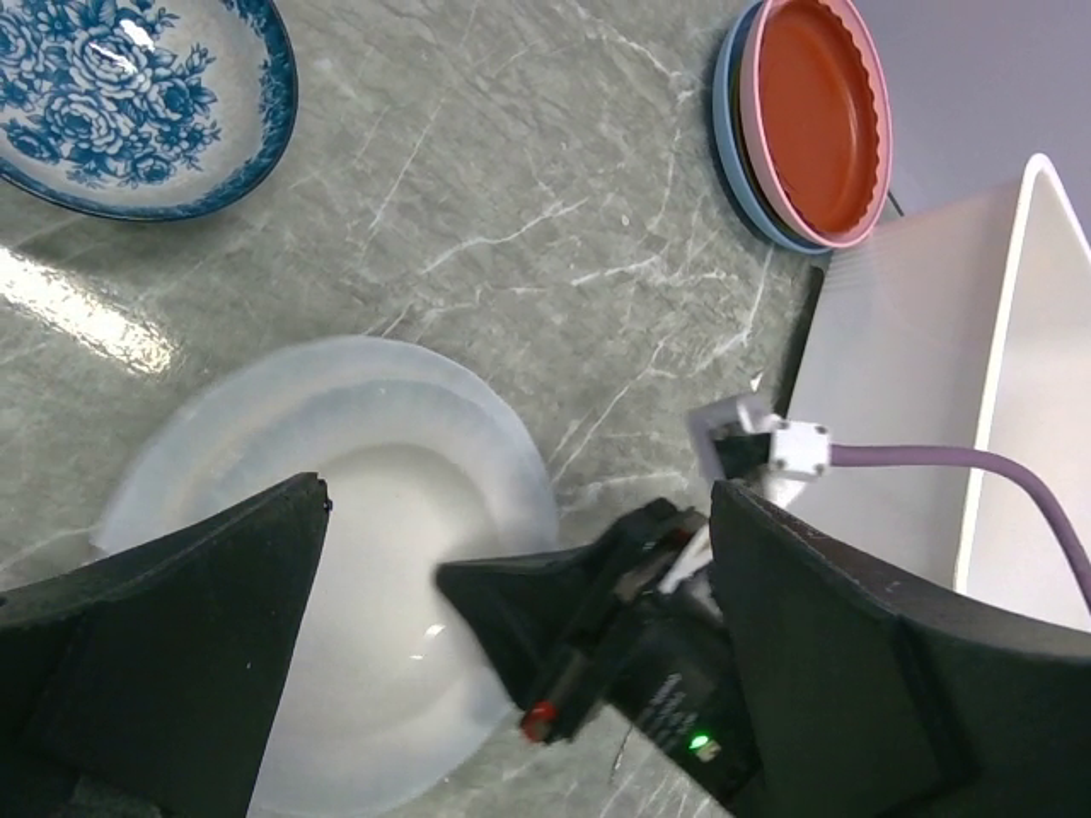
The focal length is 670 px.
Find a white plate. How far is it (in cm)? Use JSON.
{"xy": [433, 469], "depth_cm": 32.2}
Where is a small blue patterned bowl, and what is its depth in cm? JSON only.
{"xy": [149, 109], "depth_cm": 26.8}
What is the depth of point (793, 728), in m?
0.099
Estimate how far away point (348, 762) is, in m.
0.282
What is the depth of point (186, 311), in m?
0.283
